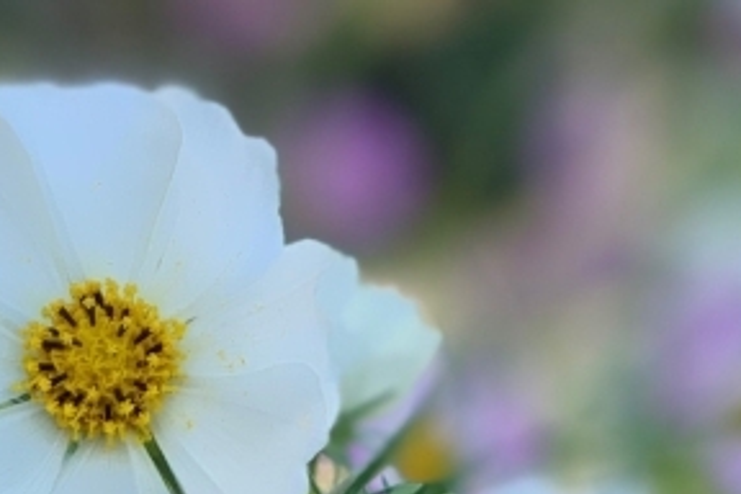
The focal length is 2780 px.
The scene depth at the flower disc florets located at (101, 361) is 13 inches.
The scene depth at the surface at (382, 371) is 14 inches.
The scene depth at the surface at (129, 304) is 13 inches.
The scene depth at the surface at (250, 209) is 12 inches.
The scene depth at the surface at (394, 361) is 14 inches.
